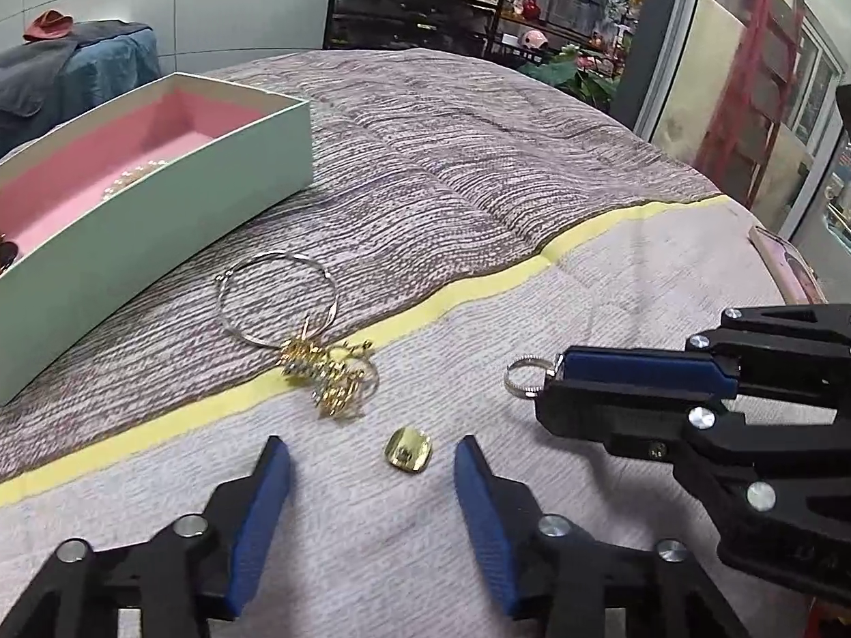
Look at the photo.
1. The small gold pendant: how wide in cm? Digits only.
1.4
2. Of the mint box and the small gold pendant, which has the smaller depth?
small gold pendant
